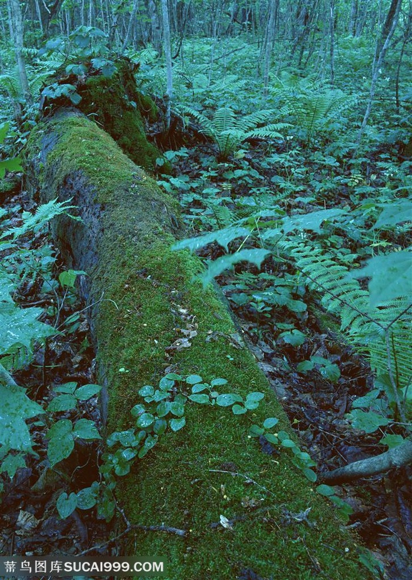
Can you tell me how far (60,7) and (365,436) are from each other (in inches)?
515

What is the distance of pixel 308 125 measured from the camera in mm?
7293

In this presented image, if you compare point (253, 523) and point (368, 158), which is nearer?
point (253, 523)

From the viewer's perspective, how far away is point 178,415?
1779 mm

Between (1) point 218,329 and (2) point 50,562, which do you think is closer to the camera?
(2) point 50,562

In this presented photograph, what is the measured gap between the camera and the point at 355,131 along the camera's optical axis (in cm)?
781

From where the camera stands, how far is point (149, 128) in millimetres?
6293

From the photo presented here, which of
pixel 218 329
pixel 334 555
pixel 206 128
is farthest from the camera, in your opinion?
pixel 206 128

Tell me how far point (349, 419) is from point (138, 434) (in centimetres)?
135

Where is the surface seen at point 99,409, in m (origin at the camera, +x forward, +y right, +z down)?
(2.34, -0.65, 0.73)

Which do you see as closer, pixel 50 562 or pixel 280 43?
pixel 50 562

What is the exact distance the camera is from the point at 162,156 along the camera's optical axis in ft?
19.1

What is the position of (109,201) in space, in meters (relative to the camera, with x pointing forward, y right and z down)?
(3.28, -0.82, -0.75)

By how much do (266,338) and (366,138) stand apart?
590cm

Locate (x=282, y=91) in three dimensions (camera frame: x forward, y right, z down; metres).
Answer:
(7.57, 1.51, -3.89)

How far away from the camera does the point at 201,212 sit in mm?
4715

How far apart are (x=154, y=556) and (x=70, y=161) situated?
3.58m

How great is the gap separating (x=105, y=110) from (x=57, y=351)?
394 cm

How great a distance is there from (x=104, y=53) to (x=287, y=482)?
6.74 metres

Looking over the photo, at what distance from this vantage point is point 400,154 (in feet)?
23.5

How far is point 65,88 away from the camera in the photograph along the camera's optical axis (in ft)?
16.6

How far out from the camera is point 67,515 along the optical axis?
1.63 m

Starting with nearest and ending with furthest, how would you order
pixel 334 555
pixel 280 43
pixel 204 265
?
pixel 334 555 → pixel 204 265 → pixel 280 43
